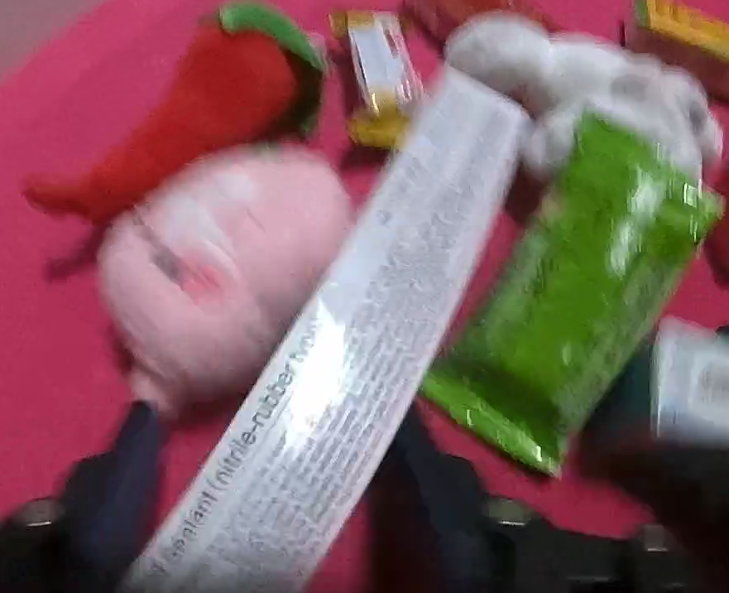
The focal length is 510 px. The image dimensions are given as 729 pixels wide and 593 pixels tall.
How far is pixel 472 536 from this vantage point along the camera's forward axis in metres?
0.079

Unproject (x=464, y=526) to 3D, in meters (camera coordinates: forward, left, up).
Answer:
(0.081, -0.019, -0.039)

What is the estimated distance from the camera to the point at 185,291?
11.4cm

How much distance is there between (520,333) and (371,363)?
0.162 ft

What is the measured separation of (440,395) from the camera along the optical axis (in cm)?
14.0

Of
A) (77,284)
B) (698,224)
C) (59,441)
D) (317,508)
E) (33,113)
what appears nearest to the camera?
(317,508)

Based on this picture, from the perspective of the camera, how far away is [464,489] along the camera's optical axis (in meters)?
0.091

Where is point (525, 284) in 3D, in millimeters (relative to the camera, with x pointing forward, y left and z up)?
(130, -43, 3)

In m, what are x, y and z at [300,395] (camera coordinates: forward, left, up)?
(0.096, 0.012, -0.019)

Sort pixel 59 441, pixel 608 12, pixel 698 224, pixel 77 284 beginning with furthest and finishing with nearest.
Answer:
pixel 608 12 → pixel 77 284 → pixel 59 441 → pixel 698 224

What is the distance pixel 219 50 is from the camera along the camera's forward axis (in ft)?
0.530

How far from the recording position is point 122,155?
0.497 ft

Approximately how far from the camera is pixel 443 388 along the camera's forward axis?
141 millimetres

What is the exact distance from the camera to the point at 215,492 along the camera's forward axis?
87 millimetres

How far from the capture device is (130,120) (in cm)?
20.3

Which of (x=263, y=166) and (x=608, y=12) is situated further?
(x=608, y=12)

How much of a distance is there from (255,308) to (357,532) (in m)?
0.064

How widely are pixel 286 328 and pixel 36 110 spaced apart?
201 mm

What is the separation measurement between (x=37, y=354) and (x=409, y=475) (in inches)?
5.09

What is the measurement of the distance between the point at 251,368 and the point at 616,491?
0.361 feet

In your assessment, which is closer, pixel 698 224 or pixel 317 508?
pixel 317 508

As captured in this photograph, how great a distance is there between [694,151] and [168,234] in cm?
15.1

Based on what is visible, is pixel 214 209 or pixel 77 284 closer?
pixel 214 209
